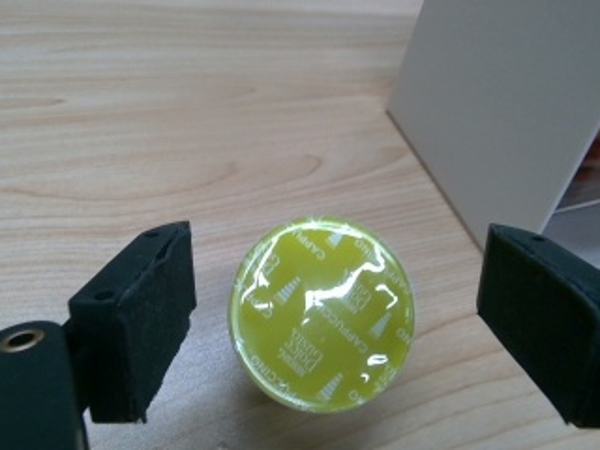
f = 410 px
* **required jaw opening for the yellow coffee capsule:** 5cm.
